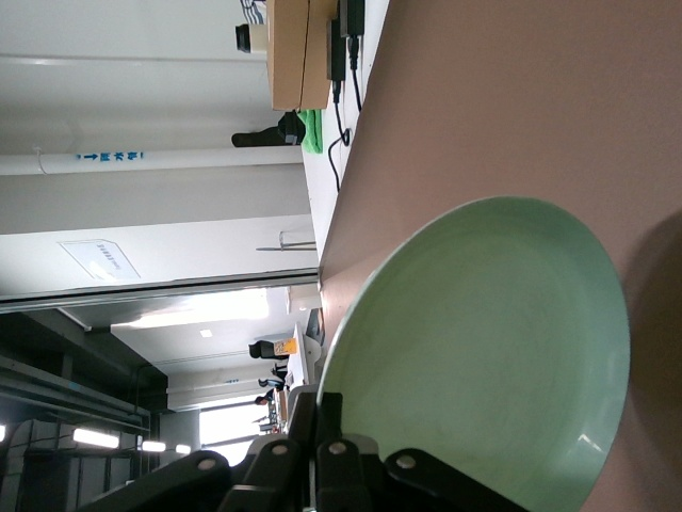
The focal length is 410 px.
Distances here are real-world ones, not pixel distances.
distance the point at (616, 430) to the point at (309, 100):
91.5 centimetres
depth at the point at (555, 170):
26.6 centimetres
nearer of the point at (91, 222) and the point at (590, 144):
the point at (590, 144)
